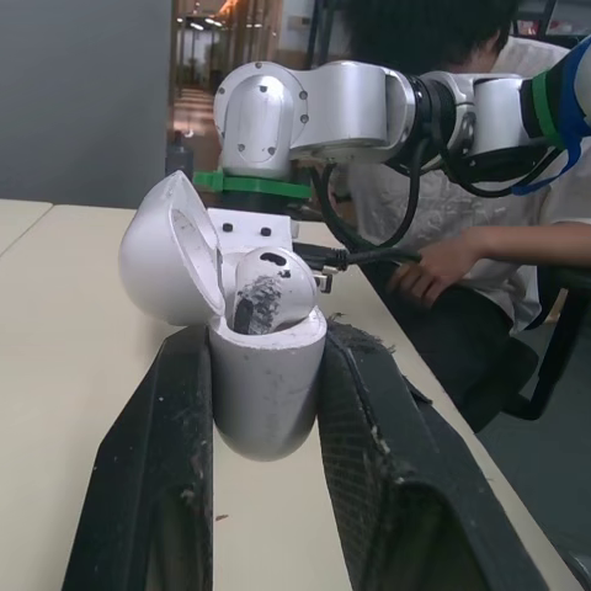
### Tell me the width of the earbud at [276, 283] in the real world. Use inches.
0.5 in

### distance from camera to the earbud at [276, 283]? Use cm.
8.2 cm

